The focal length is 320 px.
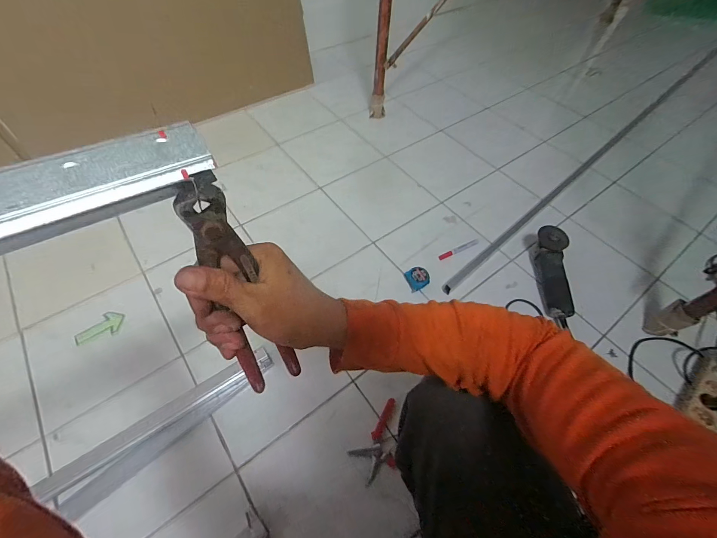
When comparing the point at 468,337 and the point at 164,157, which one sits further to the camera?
the point at 468,337

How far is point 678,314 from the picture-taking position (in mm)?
750

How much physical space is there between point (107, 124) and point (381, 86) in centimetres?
101.6

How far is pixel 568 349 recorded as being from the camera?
0.294 metres

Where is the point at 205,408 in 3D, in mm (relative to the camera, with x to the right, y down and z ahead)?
(-334, 304, 701)

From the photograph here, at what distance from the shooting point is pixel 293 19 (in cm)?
127.9

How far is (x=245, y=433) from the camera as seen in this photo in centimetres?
68.9

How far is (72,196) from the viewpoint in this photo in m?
0.179

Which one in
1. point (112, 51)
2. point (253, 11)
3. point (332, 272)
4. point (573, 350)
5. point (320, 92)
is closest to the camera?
point (573, 350)

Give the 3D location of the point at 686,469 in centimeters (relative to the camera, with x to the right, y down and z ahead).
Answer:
(18.4, 11.2, 18.1)

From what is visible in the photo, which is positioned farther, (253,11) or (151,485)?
(253,11)

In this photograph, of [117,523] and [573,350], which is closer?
[573,350]

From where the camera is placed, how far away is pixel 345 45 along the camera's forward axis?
1.735m

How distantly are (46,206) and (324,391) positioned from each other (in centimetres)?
64.9

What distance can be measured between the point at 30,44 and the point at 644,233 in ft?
6.336

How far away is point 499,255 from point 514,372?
28.87 inches

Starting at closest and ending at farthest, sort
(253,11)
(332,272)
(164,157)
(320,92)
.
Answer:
(164,157) → (332,272) → (253,11) → (320,92)

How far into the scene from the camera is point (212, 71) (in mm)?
1293

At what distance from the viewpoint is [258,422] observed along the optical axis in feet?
2.298

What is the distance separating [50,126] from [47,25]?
28.9cm

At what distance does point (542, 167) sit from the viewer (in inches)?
45.08

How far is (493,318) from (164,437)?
70.5cm

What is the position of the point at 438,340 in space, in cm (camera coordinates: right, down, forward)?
(7.5, 6.7, 30.2)
